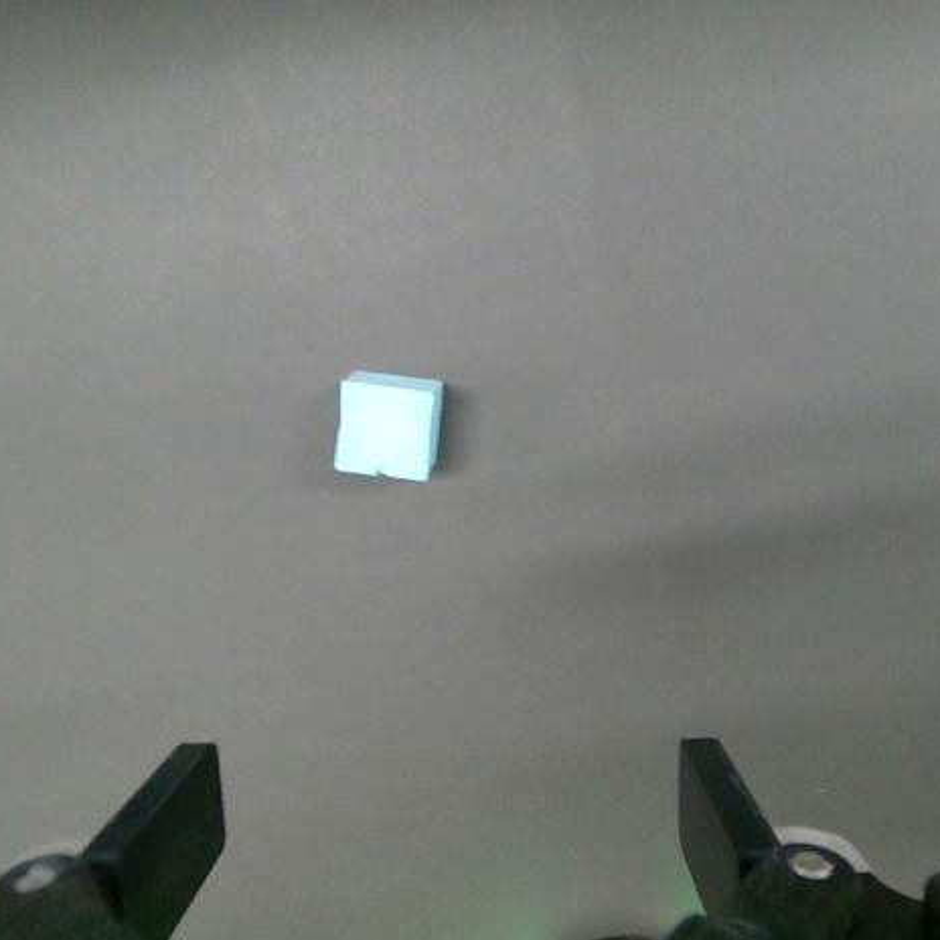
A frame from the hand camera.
Check whether the blue block measures more than 15 centimeters from side to side.
Answer: No.
Estimate depth: the blue block.
Answer: 51.0 centimeters.
